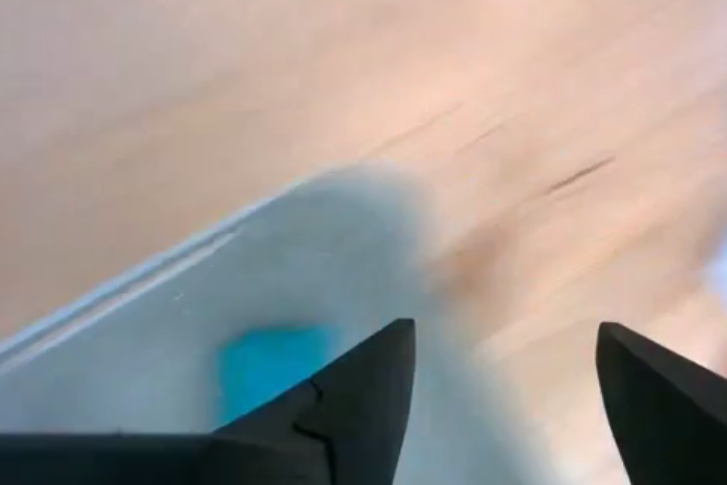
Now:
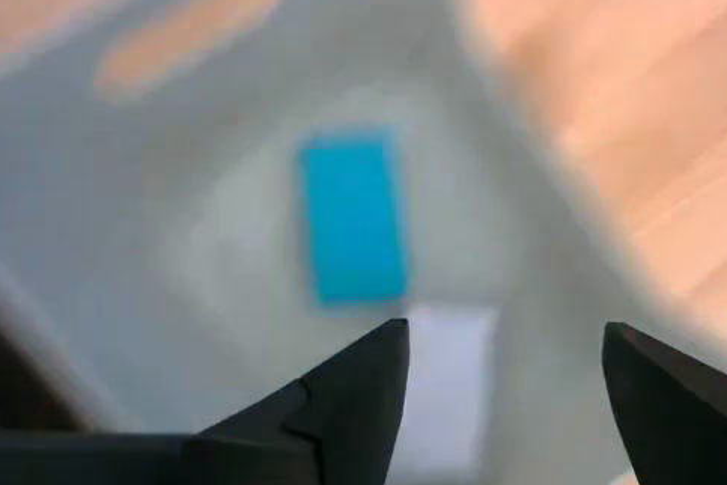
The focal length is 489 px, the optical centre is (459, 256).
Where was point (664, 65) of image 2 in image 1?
[598, 267]
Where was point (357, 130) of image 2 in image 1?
[297, 325]
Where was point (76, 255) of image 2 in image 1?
out of view
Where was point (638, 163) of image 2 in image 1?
[563, 358]
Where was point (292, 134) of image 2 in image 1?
[224, 329]
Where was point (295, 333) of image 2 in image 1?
out of view
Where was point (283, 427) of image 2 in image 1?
on the gripper
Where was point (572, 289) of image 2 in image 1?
[488, 479]
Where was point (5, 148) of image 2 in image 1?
out of view
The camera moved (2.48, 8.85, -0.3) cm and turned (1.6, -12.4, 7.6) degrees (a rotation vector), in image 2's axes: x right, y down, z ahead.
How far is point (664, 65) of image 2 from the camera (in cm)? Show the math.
In image 1: (598, 267)
Lens distortion: small
Without the rotation = (598, 267) rotated by (-1.6, 12.4, -7.6) degrees = (723, 255)
Disparity in y = 255 - 65 = 190 px
Pixels from centre = 255 - 256 = -1 px
Depth = (focal length · move down - pixels from centre · move ahead) / disparity = (489 · 8.85 - (-1) · (-0.3)) / 190 = (4327.65 - 0.3) / 190 = 4327.35 / 190 = 22.8 cm
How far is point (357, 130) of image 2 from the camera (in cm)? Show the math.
In image 1: (297, 325)
Lens distortion: small
Without the rotation = (297, 325) rotated by (-1.6, 12.4, -7.6) degrees = (418, 349)
Disparity in y = 349 - 130 = 219 px
Pixels from centre = 349 - 256 = 93 px
Depth = (focal length · move down - pixels from centre · move ahead) / disparity = (489 · 8.85 - 93 · (-0.3)) / 219 = (4327.65 - (-27.9)) / 219 = 4355.55 / 219 = 19.9 cm
